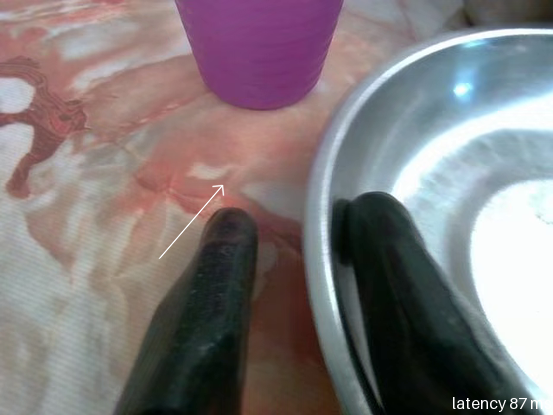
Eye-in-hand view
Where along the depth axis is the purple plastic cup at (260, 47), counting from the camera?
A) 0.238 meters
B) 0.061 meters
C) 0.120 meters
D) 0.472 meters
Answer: C)
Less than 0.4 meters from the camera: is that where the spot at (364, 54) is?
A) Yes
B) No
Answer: A)
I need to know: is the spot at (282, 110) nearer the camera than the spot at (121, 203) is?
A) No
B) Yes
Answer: A)
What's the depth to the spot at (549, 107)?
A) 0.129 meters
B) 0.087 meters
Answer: A)
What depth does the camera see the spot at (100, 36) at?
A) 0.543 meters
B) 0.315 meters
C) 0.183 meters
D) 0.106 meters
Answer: C)
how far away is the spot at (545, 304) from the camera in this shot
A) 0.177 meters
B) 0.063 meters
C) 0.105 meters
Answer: C)
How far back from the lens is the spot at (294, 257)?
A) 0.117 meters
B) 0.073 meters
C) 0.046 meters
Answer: A)
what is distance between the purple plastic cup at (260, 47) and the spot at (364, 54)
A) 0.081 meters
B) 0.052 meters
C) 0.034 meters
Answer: A)
